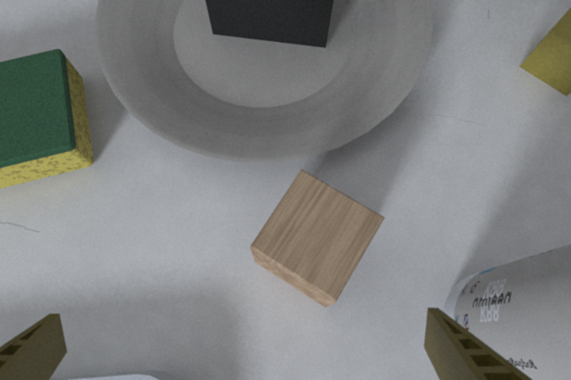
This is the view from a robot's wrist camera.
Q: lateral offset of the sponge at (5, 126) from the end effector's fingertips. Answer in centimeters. 13.0 cm left.
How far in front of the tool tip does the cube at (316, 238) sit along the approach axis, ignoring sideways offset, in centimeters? 6.4 cm in the pointing direction.
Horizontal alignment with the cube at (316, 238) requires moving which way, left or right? Hmm, right.
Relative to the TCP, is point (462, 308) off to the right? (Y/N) Y.
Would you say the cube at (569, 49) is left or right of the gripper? Easy: right.
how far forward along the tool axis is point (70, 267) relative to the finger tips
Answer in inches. 3.8 in more.
